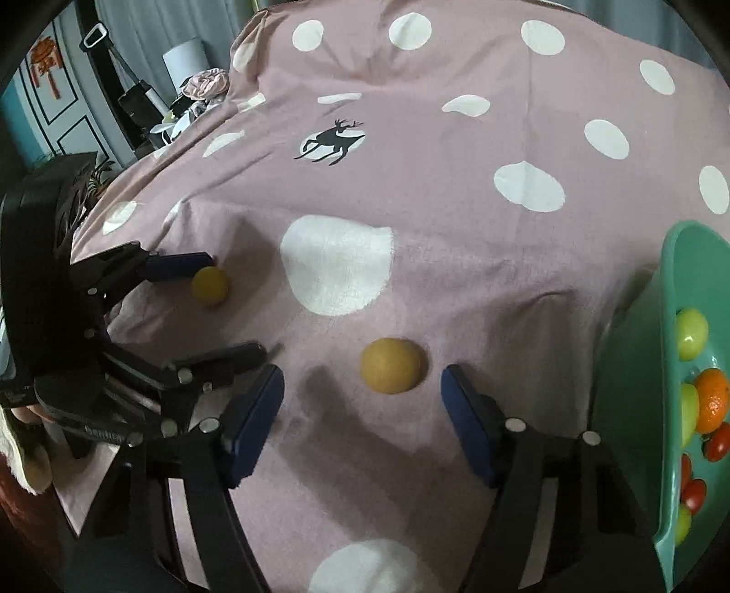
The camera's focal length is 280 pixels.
The spot at pixel [481, 218]: less than 0.1 meters from camera? Yes or no? Answer: No
Please tell me whether the spot at pixel [428, 391] or the spot at pixel [438, 152] is farther from the camera. Answer: The spot at pixel [438, 152]
Quick sanity check: the spot at pixel [583, 232] more than 0.08 meters out from the camera? Yes or no? Answer: Yes
